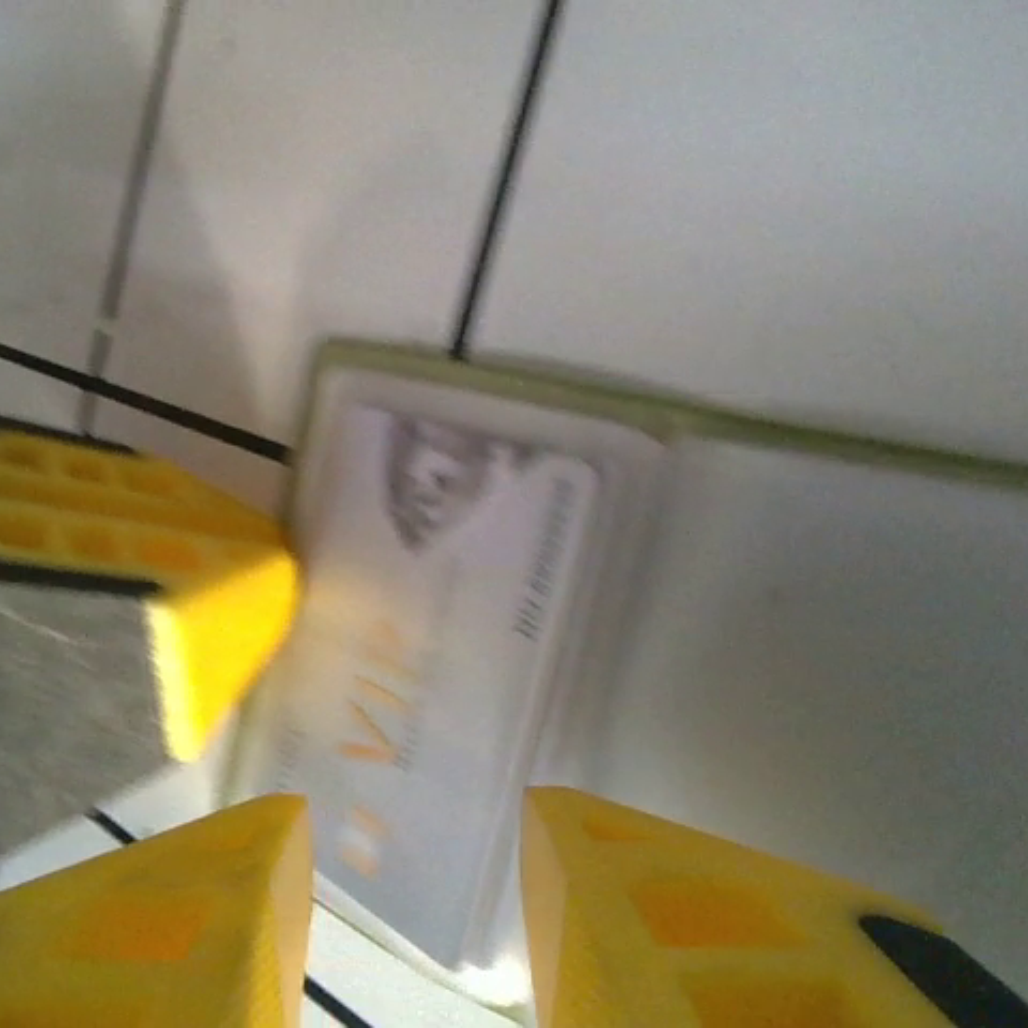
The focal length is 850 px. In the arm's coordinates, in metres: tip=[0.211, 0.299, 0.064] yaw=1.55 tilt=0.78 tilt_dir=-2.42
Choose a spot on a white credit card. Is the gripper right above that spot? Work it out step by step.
White credit card: pixel (444, 545)
Spot straight below the gripper: (571, 764)
Error right in the picture: about -0.022 m
Error up in the picture: about 0.035 m
Picture right, in the arm's axes = (cos(yaw), sin(yaw)) = (cos(1.55), sin(1.55)) = (0.021, 1.000)
Picture up, in the arm's axes = (-sin(yaw), cos(yaw)) = (-1.000, 0.021)
Move = error right * picture right + error up * picture up = -0.022 * (0.021, 1.000) + 0.035 * (-1.000, 0.021) = (-0.035, -0.021) m
Goal = tip + move = (0.211, 0.299) + (-0.035, -0.021) = (0.176, 0.278) m
Length of the move = sqrt((-0.035)^2 + (-0.021)^2) = 0.041 m
Lined up (within 0.02 m)? 0.041 >= 0.02, so no
